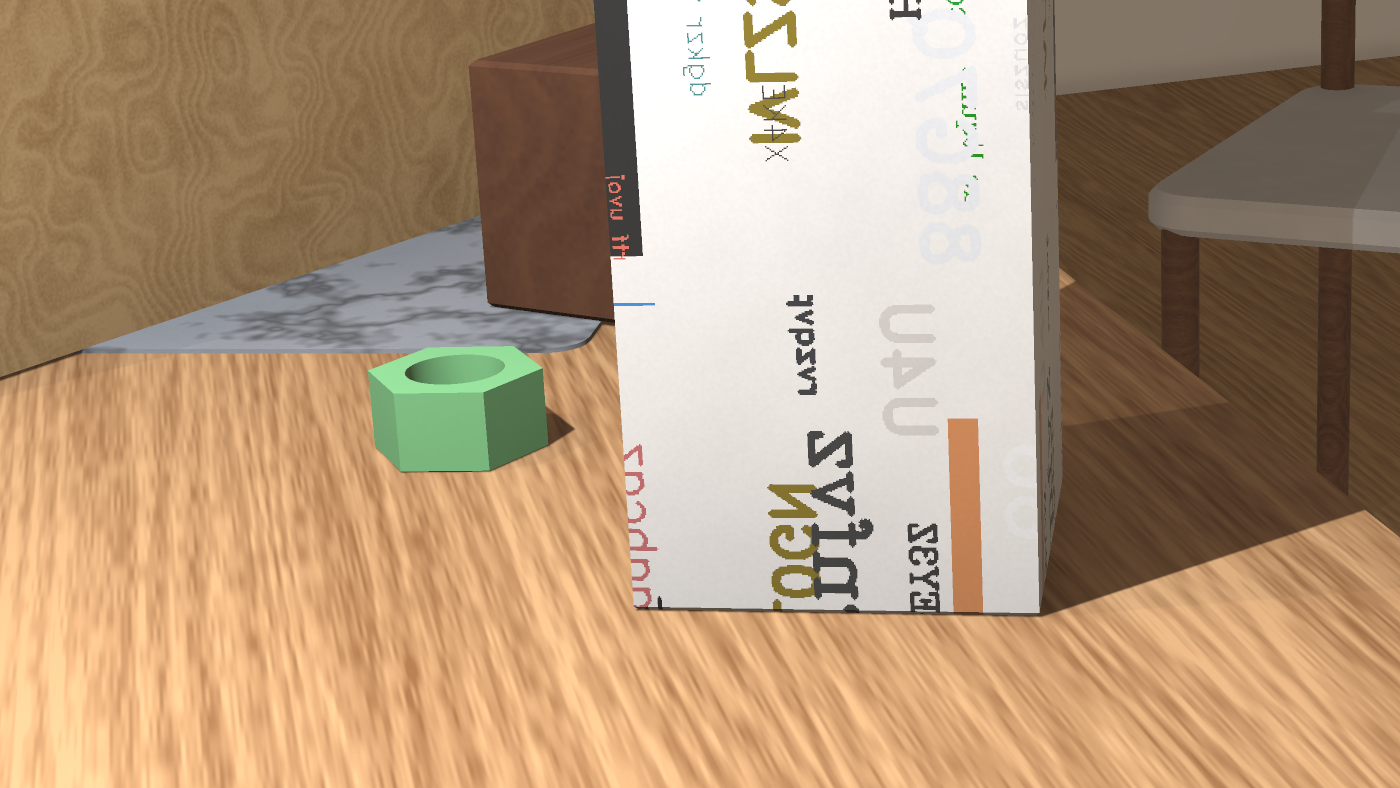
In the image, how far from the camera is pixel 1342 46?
2380 mm

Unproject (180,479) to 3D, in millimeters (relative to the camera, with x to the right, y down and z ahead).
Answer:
(-107, 18, 587)

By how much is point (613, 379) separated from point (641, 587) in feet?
0.457

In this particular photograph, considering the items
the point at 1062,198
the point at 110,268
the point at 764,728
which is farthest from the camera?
the point at 1062,198

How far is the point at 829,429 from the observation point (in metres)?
0.487

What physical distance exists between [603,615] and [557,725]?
4.7cm

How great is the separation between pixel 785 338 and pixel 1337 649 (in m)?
0.105

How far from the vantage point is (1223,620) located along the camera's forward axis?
0.485 meters

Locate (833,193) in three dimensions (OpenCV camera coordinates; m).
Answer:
(0.022, -0.033, 0.474)

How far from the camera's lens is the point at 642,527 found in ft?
1.636

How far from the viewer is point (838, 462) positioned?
1.603 ft

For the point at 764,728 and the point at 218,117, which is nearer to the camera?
the point at 764,728

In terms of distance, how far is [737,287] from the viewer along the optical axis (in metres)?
0.482

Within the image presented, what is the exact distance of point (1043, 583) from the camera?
0.501 metres

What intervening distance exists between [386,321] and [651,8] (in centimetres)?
23.2

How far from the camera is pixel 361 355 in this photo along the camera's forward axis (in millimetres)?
665

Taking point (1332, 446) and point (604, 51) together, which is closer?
point (604, 51)
